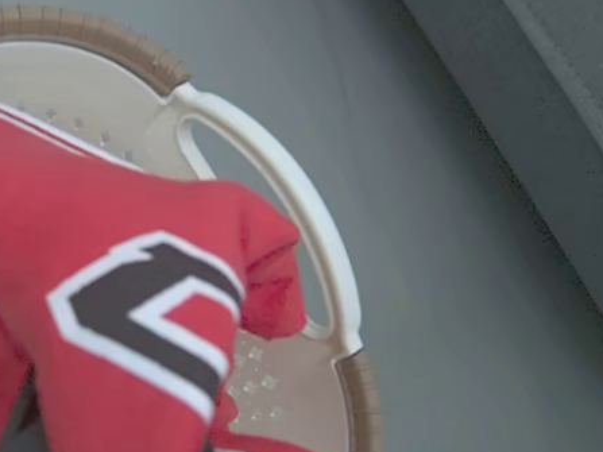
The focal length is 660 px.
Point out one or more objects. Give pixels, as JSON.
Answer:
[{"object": "lettered garment", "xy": [14, 219]}]

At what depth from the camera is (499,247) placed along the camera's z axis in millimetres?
512

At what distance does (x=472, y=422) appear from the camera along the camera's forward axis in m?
0.450

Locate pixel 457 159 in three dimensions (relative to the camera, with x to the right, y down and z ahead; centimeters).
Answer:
(10.7, -4.7, 52.5)

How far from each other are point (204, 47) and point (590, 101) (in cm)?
23.2

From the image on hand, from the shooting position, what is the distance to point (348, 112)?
19.68 inches

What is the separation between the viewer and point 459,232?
1.646 feet

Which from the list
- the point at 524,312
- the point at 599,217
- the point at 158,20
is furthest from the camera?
the point at 524,312

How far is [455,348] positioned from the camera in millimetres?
466

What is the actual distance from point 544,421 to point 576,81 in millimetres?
225

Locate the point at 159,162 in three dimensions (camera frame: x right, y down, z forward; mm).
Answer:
(-52, -24, 241)

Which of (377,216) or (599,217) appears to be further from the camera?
(377,216)

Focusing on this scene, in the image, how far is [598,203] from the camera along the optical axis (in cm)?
38.6

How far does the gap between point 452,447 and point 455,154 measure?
0.683ft

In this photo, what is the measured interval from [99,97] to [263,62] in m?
0.253

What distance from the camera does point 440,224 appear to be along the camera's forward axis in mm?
498

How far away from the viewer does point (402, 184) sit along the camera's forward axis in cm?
49.8
